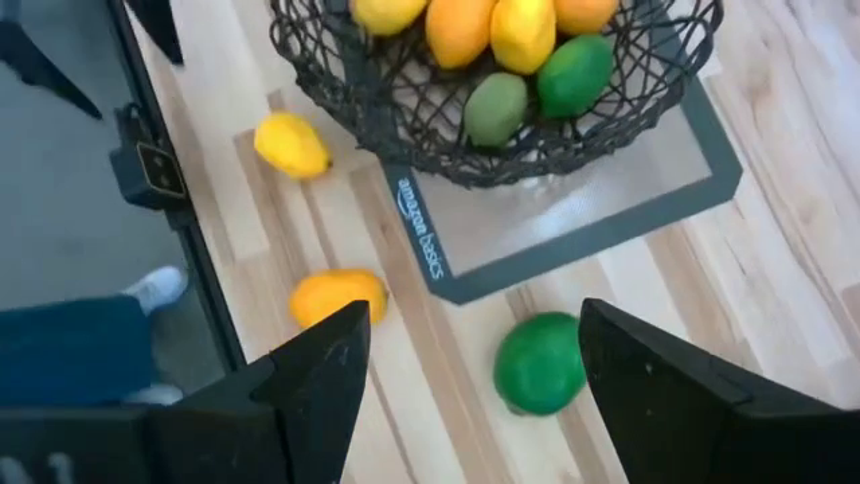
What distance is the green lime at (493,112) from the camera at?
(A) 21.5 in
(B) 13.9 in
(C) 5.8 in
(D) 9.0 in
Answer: (B) 13.9 in
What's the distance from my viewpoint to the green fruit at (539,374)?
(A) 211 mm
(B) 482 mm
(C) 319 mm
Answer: (C) 319 mm
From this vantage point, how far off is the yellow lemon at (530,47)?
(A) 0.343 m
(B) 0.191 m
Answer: (A) 0.343 m
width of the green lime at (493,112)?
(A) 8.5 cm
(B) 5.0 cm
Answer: (B) 5.0 cm
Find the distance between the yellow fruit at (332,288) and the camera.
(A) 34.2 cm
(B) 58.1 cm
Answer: (A) 34.2 cm
